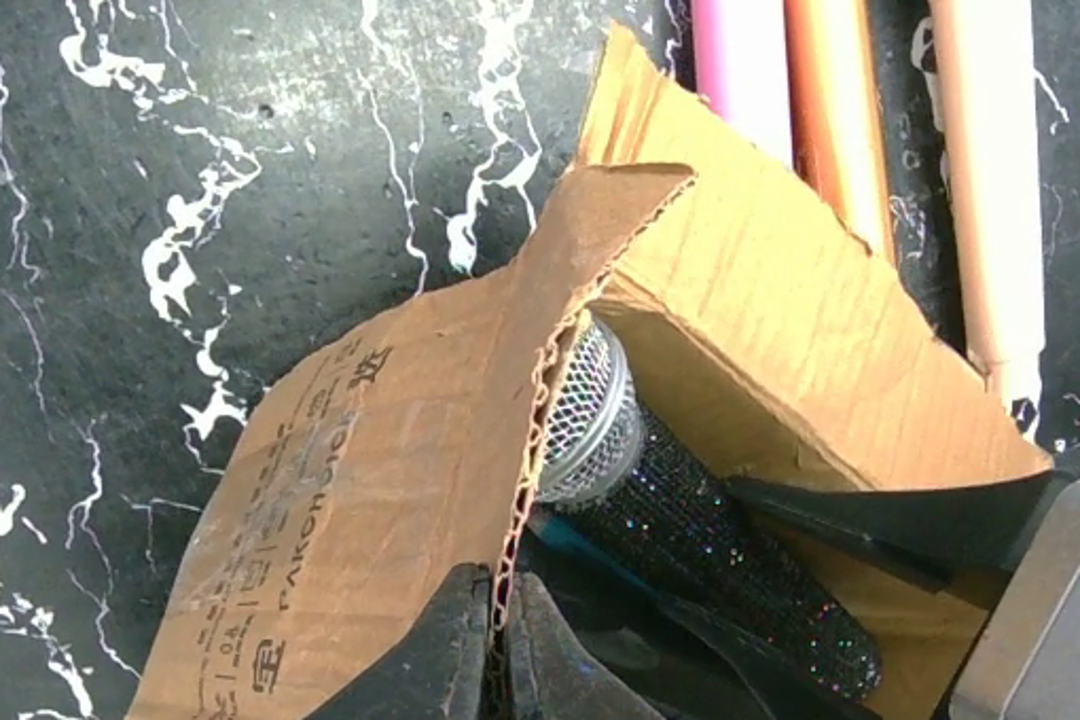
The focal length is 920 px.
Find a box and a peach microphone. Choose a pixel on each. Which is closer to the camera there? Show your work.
Box: pixel (799, 375), depth ≈ 25.7 cm
Peach microphone: pixel (1004, 255), depth ≈ 37.9 cm
Comparison: 25.7 < 37.9
Closer to the camera: box
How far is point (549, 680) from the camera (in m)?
0.094
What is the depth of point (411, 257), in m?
0.342
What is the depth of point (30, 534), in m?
0.327
